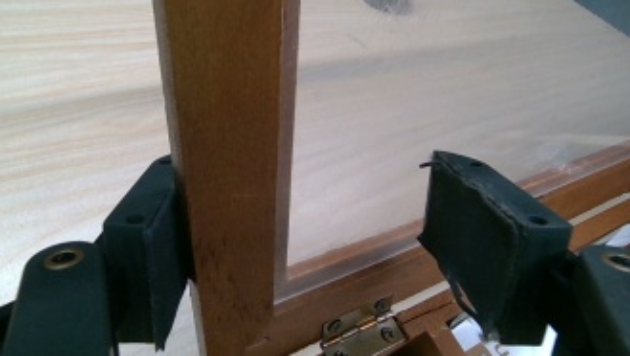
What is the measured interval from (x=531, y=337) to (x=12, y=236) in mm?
177

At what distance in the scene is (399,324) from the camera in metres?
0.119

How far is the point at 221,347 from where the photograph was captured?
0.083 m

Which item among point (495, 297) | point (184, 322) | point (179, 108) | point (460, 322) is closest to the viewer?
point (179, 108)

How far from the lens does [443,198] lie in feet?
0.315

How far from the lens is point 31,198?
167 millimetres

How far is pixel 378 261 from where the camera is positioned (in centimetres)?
10.2

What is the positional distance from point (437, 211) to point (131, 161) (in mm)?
149

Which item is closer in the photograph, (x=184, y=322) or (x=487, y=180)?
(x=487, y=180)

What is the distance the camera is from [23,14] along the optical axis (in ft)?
0.769

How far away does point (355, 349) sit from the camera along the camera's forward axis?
0.321 ft

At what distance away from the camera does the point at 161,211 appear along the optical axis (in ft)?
0.225

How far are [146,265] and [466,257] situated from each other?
0.063 meters

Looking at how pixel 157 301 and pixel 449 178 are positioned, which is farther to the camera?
pixel 449 178

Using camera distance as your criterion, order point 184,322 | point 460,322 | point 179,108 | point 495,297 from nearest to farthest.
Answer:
point 179,108, point 495,297, point 460,322, point 184,322

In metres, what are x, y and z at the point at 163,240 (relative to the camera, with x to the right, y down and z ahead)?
(-0.025, 0.010, 0.068)

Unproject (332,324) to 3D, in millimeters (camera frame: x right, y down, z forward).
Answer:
(4, 33, 95)

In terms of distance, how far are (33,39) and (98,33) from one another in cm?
3.6

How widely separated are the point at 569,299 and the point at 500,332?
0.015 metres

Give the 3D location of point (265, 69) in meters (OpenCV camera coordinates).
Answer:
(-0.008, -0.016, 0.061)

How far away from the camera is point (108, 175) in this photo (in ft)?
0.603

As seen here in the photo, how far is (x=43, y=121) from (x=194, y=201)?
0.565 feet

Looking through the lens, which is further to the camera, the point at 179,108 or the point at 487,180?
the point at 487,180
